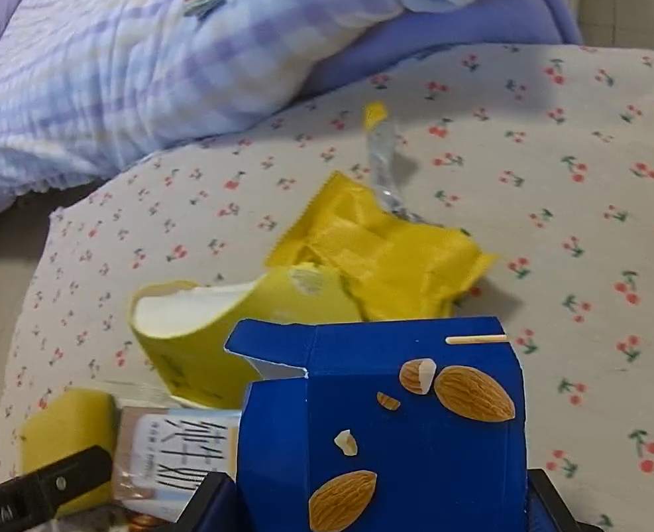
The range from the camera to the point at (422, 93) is 32 cm.
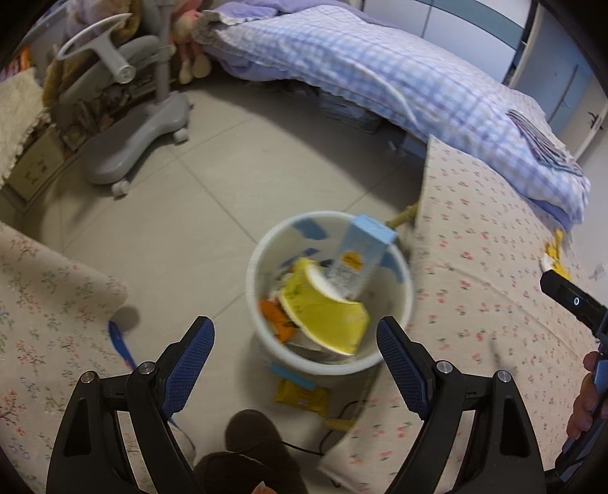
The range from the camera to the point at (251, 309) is 22 cm.
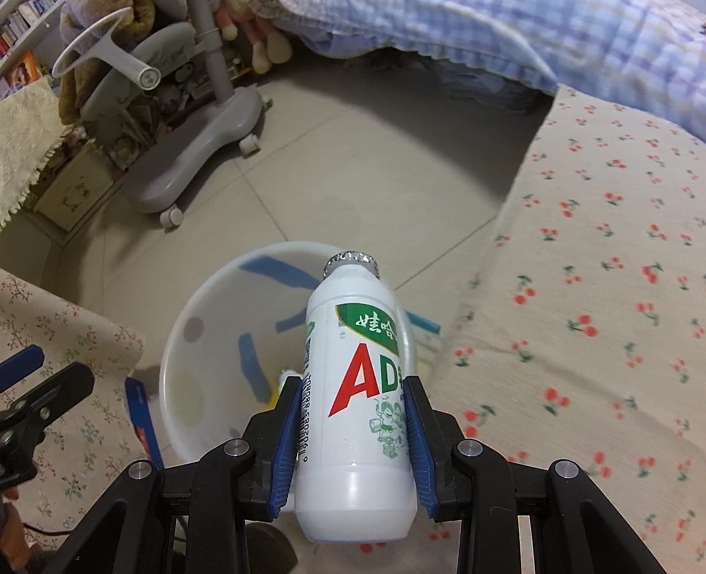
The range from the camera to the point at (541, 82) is 36 cm.
